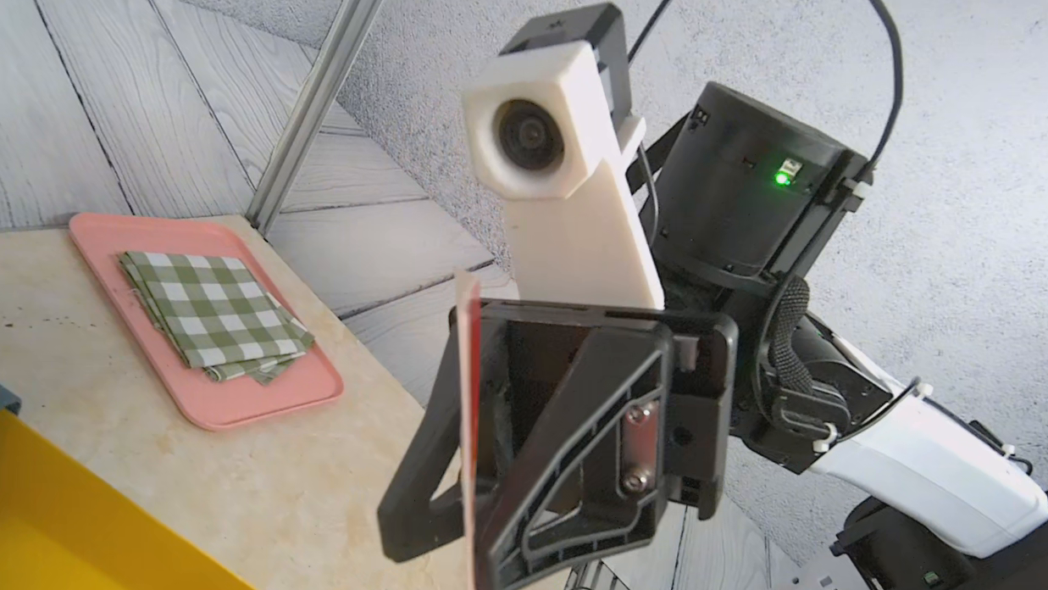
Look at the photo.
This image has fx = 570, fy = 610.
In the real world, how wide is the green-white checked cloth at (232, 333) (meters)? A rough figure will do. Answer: About 0.20m
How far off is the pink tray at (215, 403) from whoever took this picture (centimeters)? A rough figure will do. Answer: About 60cm
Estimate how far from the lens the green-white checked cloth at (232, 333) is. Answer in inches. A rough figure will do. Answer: About 26in
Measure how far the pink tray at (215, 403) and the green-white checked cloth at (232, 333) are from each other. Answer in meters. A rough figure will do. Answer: About 0.10m
